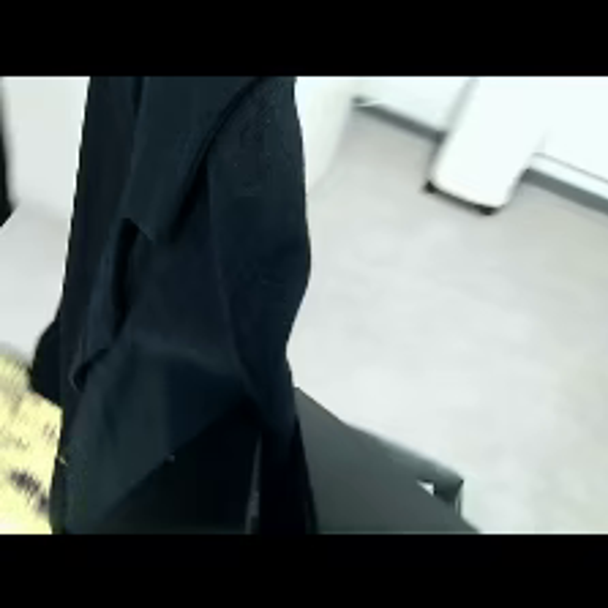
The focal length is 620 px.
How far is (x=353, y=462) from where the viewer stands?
0.12 meters

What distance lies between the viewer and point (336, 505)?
11.3 cm

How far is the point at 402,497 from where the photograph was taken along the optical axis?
106 millimetres

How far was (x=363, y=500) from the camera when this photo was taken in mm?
111
